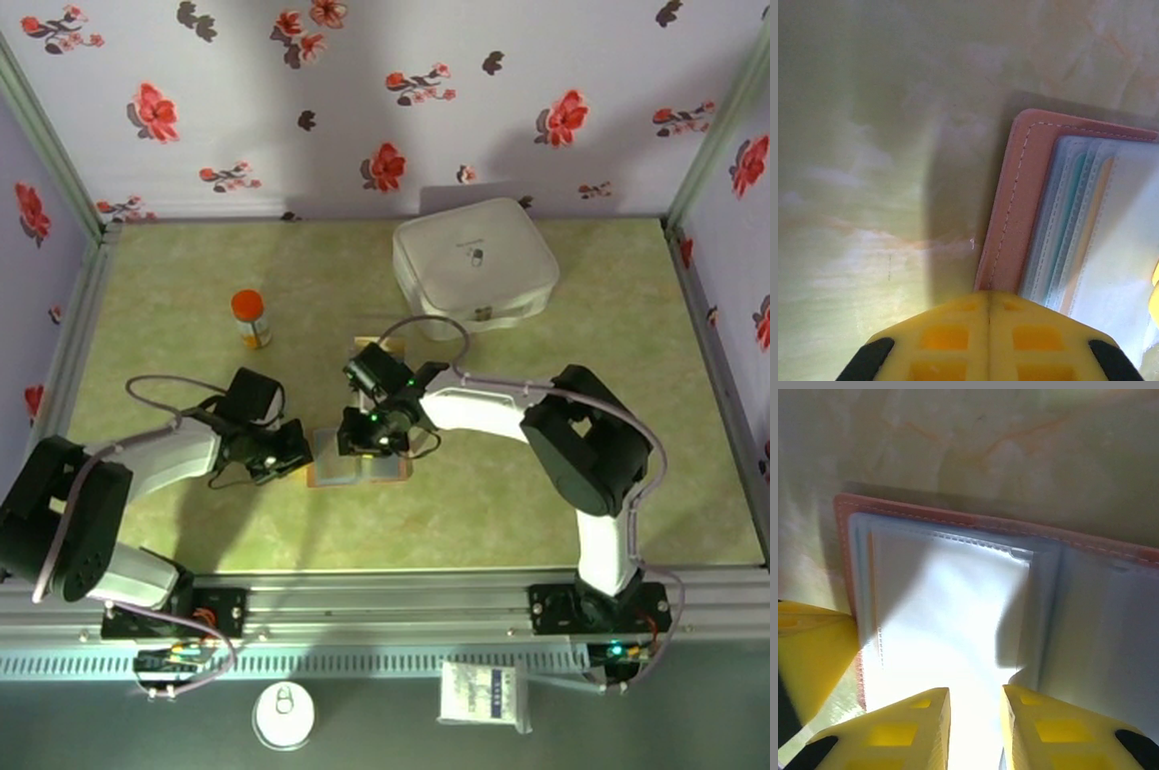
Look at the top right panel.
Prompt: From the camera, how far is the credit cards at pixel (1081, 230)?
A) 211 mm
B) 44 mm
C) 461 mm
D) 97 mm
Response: D

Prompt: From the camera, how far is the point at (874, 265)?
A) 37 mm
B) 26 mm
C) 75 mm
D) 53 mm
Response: C

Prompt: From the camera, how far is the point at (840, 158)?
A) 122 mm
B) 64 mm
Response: B

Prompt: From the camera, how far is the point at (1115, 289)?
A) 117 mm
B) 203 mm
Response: A

